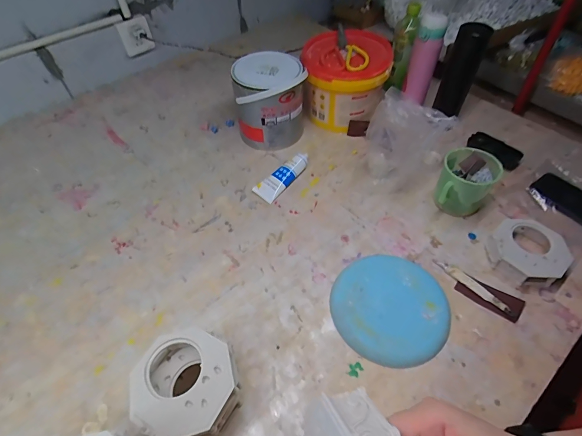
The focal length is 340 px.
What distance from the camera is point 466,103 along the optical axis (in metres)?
0.947

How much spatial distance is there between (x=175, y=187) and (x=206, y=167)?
0.286ft

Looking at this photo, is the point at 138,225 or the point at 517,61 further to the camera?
the point at 517,61

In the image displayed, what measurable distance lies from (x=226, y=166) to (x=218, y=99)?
27.3cm

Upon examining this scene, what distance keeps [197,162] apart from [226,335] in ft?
1.412

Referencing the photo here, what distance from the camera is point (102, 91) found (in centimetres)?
100.3

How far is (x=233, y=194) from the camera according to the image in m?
0.731

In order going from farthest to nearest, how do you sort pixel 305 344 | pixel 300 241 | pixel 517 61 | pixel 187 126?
1. pixel 517 61
2. pixel 187 126
3. pixel 300 241
4. pixel 305 344

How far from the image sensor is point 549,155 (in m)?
0.781

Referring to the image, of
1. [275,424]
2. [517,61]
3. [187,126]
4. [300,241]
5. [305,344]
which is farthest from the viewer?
[517,61]

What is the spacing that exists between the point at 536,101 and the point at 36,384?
1327 millimetres

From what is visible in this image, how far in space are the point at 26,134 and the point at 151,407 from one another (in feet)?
2.604

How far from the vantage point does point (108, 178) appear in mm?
773

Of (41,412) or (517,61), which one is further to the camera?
(517,61)

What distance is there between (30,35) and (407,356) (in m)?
1.137

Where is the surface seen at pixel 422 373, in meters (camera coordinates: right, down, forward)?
(0.194, 0.229, 0.497)

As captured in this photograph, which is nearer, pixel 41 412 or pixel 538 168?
pixel 41 412

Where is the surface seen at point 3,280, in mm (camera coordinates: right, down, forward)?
(-521, 114, 609)

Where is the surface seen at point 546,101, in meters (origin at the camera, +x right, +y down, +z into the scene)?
(0.732, -0.333, 0.964)

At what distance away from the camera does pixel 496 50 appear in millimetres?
986

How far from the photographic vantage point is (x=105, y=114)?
93.6 centimetres

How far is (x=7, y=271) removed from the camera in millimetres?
622

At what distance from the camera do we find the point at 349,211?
0.695 meters
